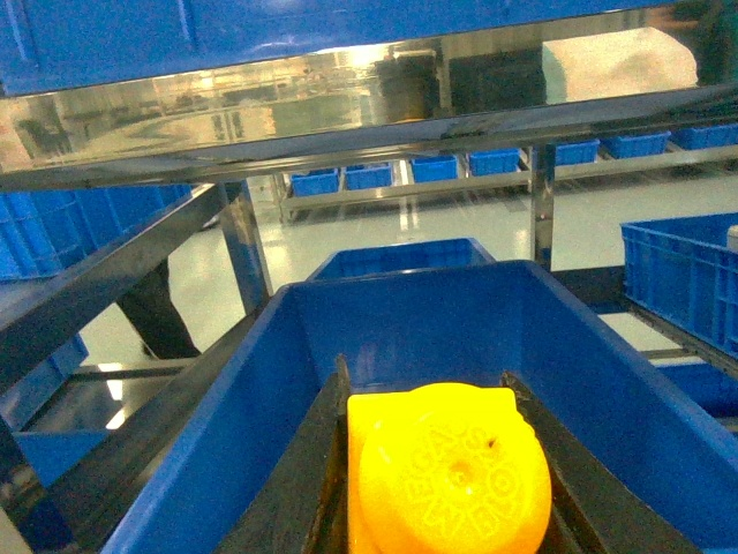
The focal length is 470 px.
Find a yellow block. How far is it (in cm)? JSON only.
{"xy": [450, 473], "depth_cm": 6.5}
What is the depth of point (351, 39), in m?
0.26
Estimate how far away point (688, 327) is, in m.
0.79
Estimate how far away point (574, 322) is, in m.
0.46
